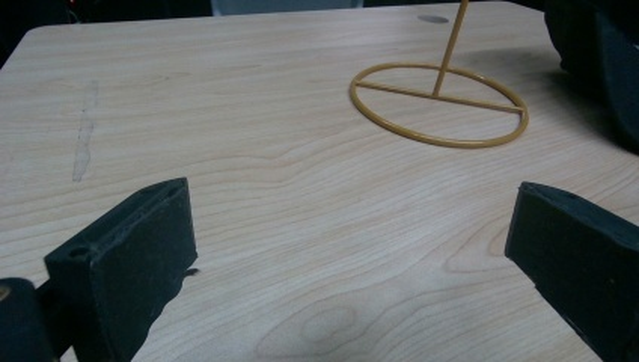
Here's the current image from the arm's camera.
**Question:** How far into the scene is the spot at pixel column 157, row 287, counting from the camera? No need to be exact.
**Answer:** 7 centimetres

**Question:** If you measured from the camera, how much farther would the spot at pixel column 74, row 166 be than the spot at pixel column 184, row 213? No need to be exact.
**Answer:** 13 centimetres

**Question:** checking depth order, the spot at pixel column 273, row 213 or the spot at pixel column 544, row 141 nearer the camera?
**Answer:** the spot at pixel column 273, row 213

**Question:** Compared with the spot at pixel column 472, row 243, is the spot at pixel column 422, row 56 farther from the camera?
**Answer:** yep

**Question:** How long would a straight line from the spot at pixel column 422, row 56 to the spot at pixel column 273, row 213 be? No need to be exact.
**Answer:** 31 centimetres

